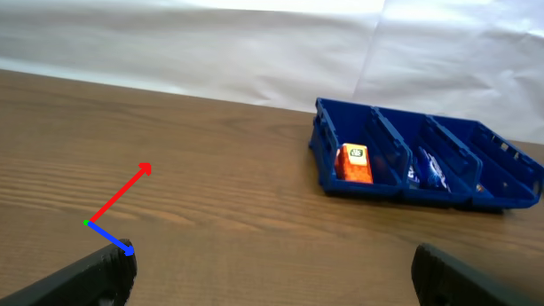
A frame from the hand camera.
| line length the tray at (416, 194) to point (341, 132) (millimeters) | 162 |
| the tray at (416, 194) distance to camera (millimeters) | 383 |
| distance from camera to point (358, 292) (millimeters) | 277 |
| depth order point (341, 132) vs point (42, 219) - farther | point (341, 132) |
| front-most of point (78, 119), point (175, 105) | point (78, 119) |
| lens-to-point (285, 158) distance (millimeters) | 461 |
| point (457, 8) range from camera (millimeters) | 514 |
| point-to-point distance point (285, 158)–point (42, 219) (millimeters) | 316 |
